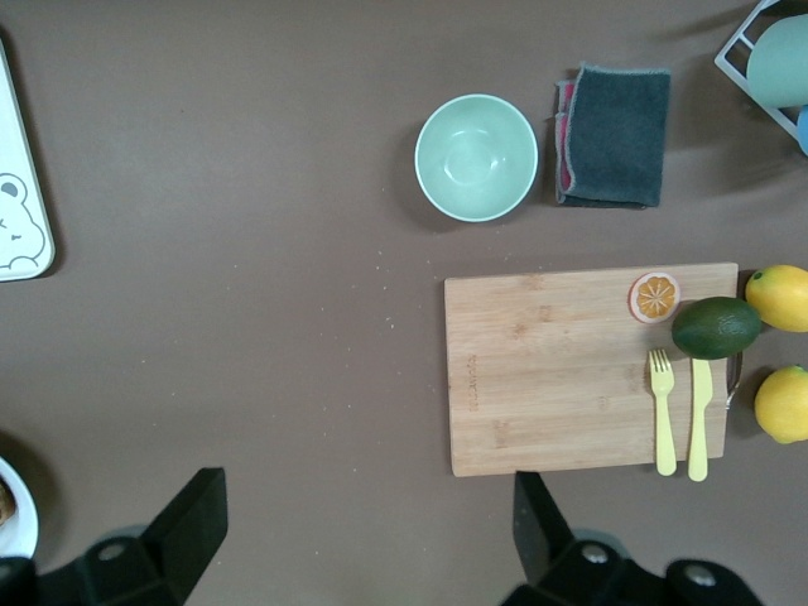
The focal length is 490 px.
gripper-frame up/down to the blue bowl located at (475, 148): 182 millimetres up
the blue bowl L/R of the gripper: Right
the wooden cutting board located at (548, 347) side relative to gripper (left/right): Right
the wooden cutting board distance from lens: 552 millimetres
